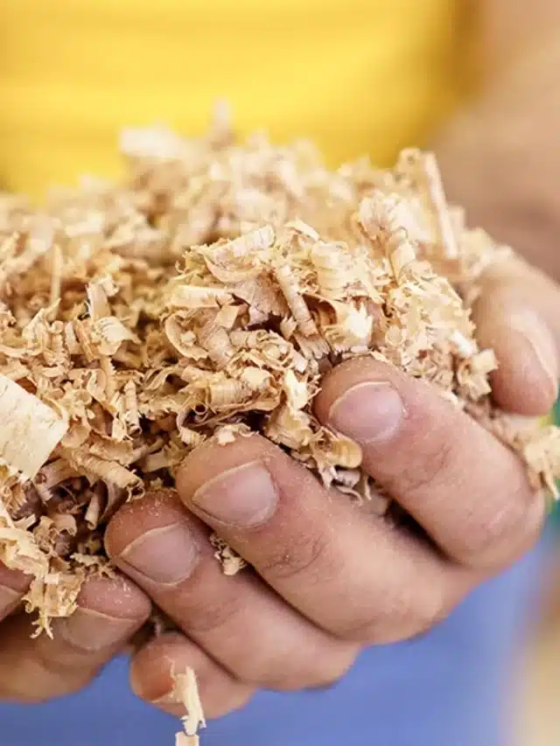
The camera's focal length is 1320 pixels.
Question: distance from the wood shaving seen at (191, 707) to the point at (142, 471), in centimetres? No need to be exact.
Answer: I get 4 centimetres.

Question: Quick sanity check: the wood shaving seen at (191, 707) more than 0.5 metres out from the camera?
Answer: No.

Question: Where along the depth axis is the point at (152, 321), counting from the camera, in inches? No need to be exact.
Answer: I'd say 10 inches.

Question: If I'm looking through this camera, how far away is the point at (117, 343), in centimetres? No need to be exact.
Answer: Depth: 24 centimetres.

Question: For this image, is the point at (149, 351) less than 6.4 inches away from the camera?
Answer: No.

